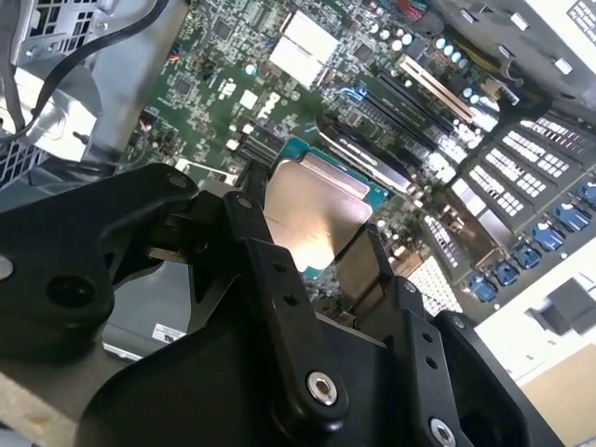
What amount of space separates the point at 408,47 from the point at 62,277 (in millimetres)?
316

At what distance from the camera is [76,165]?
37.6 cm

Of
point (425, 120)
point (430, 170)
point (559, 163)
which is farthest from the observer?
point (430, 170)

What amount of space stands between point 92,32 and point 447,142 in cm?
33.2

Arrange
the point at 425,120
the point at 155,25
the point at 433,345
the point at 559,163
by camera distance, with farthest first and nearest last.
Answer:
the point at 425,120, the point at 155,25, the point at 559,163, the point at 433,345

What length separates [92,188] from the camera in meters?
0.085

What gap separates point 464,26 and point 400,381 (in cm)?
28.3

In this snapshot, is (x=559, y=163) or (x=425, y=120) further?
(x=425, y=120)

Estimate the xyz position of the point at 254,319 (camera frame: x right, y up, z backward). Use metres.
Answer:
(-0.009, -0.020, -0.076)

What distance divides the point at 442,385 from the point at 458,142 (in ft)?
1.056

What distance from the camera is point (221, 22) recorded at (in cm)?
29.8

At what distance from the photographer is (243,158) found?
0.355 meters

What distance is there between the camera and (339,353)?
3.20 inches

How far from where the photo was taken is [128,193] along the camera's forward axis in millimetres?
90

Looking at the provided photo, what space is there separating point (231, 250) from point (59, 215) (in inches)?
1.54

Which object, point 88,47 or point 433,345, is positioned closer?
point 433,345

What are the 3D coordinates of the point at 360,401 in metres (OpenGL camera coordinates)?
(0.012, -0.035, -0.072)

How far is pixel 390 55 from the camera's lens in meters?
0.311

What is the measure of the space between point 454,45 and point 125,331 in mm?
364

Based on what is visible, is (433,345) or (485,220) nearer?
(433,345)

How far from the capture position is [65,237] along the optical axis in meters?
0.070

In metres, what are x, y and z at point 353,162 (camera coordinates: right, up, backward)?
(0.044, 0.047, -0.286)

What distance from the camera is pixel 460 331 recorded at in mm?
107
